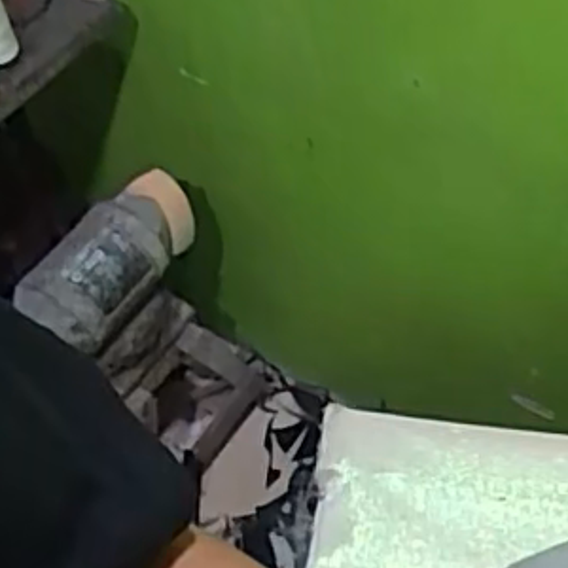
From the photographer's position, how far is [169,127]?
4.881ft

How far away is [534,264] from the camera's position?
1.22 meters

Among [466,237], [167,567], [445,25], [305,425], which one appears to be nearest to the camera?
[167,567]

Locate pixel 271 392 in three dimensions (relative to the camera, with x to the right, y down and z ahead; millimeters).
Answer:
(-19, 176, 1730)

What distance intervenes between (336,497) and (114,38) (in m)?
0.80

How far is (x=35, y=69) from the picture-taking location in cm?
120.1

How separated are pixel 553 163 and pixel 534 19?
6.22 inches

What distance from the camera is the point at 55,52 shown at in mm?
1206

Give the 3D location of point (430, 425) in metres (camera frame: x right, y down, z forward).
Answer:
(0.119, 0.114, 0.857)

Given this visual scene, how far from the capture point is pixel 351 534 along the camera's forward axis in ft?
2.67

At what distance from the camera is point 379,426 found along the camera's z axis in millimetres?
860

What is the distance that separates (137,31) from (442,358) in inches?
23.06

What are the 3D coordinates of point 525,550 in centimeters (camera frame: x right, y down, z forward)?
(17.8, 19.7, 77.5)

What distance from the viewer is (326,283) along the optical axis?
148.8 cm

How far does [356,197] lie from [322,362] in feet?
1.29

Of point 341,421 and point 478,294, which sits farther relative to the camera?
point 478,294

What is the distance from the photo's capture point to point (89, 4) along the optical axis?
1280mm

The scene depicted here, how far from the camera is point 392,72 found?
1186 mm

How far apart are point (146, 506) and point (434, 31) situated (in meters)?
0.84

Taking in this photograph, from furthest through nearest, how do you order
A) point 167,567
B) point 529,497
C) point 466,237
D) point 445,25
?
1. point 466,237
2. point 445,25
3. point 529,497
4. point 167,567

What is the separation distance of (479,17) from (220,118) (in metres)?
0.43

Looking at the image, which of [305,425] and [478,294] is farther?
[305,425]
